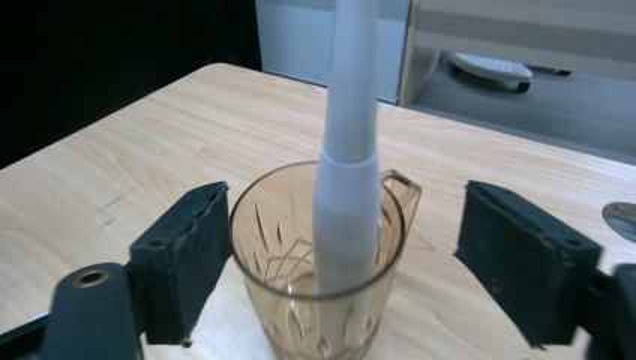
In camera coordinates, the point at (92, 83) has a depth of 120.3 centimetres.
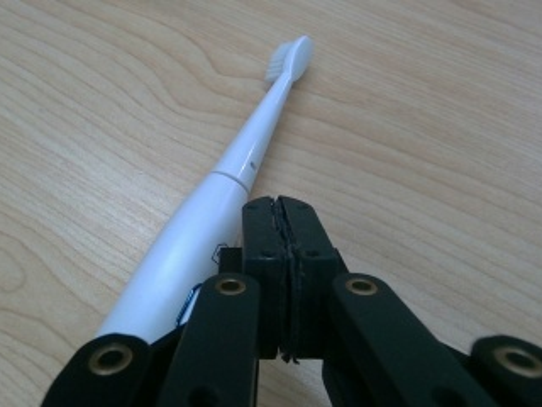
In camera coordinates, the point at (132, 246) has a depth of 12.9 centimetres.
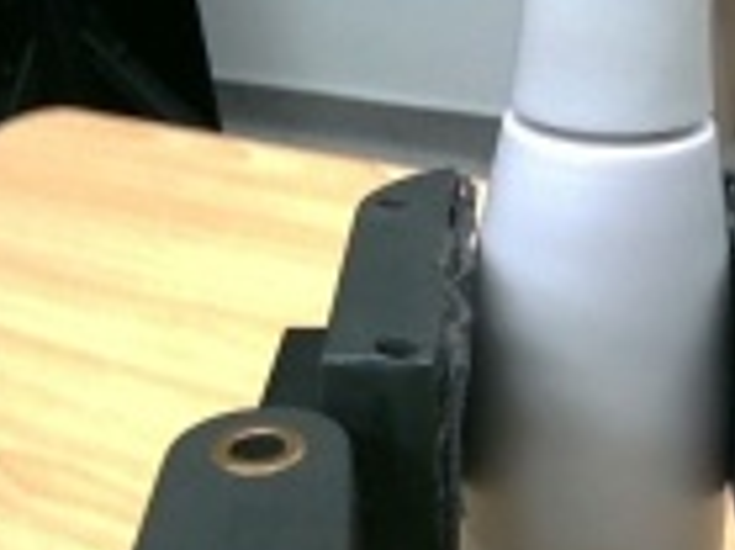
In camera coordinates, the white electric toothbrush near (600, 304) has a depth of 8.8 centimetres.
